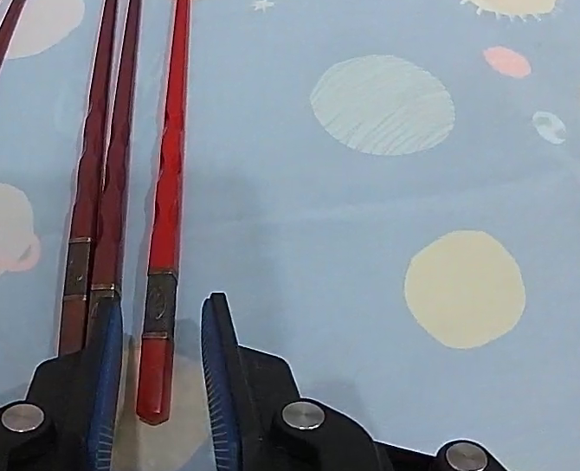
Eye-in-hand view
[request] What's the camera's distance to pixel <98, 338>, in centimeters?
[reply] 10.0 centimeters.
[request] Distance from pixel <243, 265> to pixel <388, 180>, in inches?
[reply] 2.0 inches.
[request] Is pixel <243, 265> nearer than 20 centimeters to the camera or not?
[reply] Yep.
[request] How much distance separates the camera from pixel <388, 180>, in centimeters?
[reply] 16.1 centimeters.
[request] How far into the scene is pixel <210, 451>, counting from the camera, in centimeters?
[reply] 12.0 centimeters.
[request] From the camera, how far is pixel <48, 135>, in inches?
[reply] 6.7 inches.
